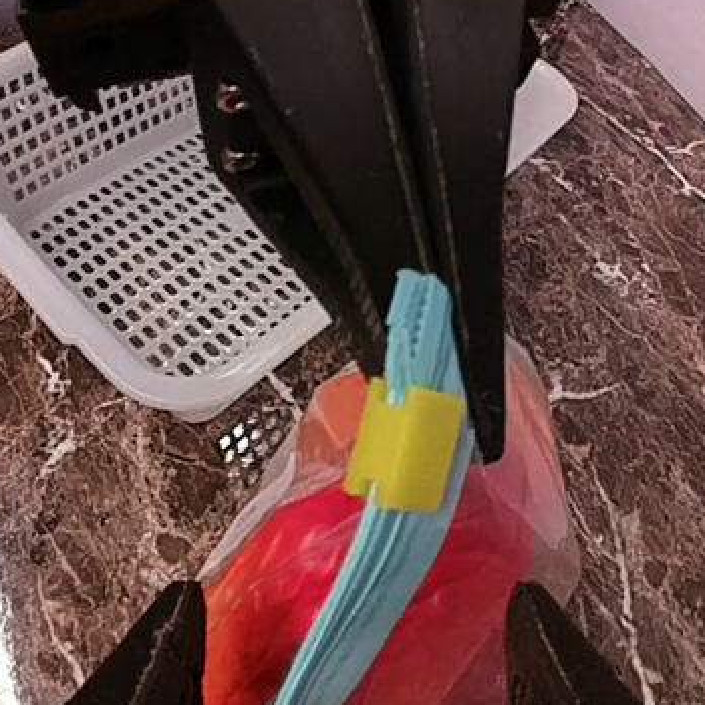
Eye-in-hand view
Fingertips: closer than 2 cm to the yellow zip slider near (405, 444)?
no

